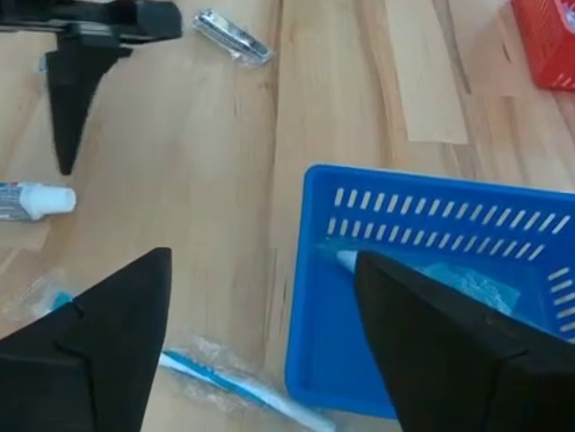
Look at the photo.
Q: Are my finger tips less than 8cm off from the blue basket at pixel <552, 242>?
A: No
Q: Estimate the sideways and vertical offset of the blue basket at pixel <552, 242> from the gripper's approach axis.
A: 16.0cm right, 5.2cm down
